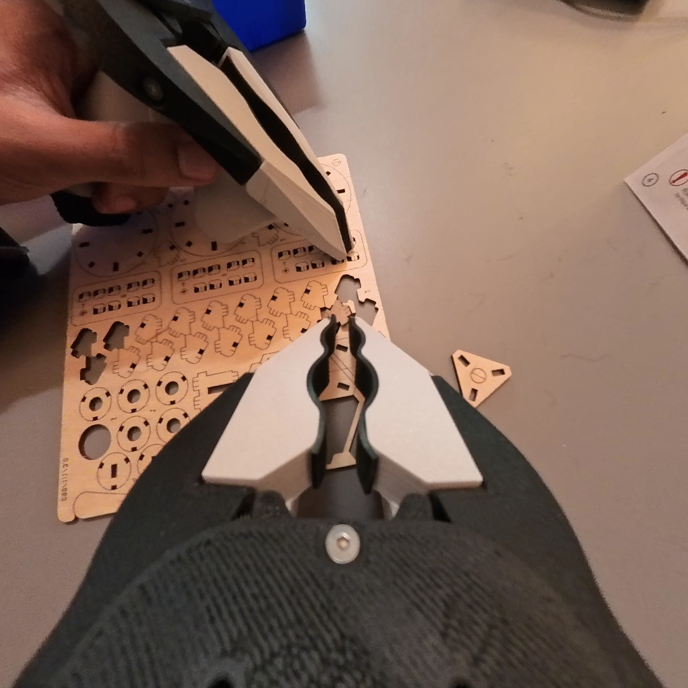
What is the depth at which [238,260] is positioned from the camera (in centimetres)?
17.3

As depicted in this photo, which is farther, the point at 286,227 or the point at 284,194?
the point at 286,227

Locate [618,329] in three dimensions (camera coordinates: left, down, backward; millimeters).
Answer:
(-143, -8, -150)

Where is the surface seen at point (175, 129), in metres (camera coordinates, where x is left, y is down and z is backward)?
(0.065, -0.083, -0.112)

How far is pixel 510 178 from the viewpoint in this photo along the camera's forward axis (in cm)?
17.7

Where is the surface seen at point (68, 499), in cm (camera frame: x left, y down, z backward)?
(13.9, 7.8, -14.6)

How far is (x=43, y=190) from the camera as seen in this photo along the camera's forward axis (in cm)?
11.6

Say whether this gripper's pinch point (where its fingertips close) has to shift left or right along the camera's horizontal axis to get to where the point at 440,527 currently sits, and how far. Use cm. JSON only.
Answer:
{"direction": "right", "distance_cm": 1.7}

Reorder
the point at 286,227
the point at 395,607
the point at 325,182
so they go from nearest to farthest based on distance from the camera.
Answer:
the point at 395,607
the point at 325,182
the point at 286,227

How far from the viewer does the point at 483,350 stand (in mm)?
153

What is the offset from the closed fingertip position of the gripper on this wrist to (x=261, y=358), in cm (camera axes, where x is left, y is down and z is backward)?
(4.5, 2.3, -0.4)

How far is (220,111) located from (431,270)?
12.0 cm

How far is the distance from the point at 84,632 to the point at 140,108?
0.513ft

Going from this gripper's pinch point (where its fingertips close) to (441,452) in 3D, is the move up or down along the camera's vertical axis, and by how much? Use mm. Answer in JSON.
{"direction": "down", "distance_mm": 41}

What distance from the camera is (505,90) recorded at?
0.636 feet

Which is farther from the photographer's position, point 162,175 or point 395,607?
point 162,175

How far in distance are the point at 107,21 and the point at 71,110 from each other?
0.176 ft

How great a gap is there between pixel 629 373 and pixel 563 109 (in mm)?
172

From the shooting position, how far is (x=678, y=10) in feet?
0.657

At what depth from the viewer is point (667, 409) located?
139mm

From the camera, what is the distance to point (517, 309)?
157 mm

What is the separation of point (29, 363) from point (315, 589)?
216 millimetres

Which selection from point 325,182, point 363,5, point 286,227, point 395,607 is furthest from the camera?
point 363,5

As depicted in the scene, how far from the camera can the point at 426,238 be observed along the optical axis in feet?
0.561

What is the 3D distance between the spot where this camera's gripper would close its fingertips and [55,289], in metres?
0.179

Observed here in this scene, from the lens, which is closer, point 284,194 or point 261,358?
point 284,194

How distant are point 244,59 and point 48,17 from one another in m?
0.068
